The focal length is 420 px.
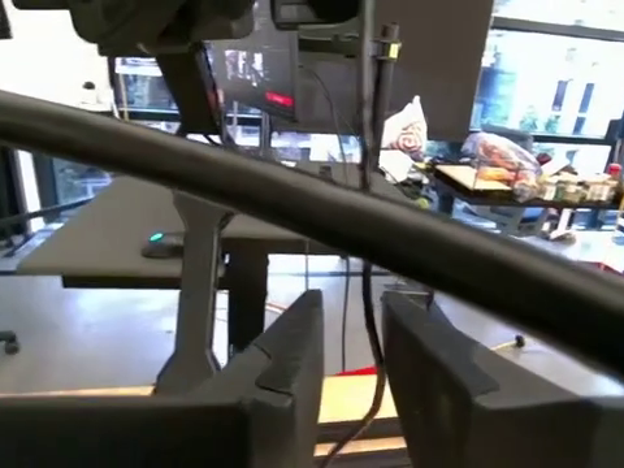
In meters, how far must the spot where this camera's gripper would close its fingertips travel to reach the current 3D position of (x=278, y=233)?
0.671

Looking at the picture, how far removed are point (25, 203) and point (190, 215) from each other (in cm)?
272.7

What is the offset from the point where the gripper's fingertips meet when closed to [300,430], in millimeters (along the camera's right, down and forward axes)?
(-13, 12, -44)

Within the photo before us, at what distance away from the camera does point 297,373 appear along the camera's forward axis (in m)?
0.063

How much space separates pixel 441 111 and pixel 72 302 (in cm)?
279.0

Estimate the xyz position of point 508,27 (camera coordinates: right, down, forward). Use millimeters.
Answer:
(1489, -1559, 3138)

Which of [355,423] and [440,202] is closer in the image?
[355,423]

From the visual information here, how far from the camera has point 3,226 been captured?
243.8cm

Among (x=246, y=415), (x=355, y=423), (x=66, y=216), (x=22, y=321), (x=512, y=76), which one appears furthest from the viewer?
(x=512, y=76)

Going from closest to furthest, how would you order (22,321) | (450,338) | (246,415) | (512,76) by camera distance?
(246,415), (450,338), (22,321), (512,76)

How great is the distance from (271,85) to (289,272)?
2018 millimetres

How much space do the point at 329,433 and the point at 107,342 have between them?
5.488 feet

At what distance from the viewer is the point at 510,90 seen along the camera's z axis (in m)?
3.329

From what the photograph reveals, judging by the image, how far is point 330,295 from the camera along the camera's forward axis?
2.596m

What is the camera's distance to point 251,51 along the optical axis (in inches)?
35.48

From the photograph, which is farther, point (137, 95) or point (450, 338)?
point (137, 95)

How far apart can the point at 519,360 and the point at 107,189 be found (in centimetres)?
202.2

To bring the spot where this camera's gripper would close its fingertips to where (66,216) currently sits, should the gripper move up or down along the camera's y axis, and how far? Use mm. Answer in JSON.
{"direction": "up", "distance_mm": 139}

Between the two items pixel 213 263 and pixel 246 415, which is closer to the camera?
pixel 246 415

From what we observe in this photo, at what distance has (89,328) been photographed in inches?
79.19

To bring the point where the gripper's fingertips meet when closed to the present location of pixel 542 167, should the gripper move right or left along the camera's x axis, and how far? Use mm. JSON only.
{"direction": "right", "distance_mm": 1142}

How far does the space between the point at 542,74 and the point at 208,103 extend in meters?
3.620

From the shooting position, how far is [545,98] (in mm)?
3377

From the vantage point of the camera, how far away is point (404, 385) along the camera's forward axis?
85 millimetres

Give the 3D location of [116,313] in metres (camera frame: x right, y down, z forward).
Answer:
(-1.002, 0.410, 2.145)

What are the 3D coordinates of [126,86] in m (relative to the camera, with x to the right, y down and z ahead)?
(-1.250, -0.996, 2.823)

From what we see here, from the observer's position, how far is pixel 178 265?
0.777 meters
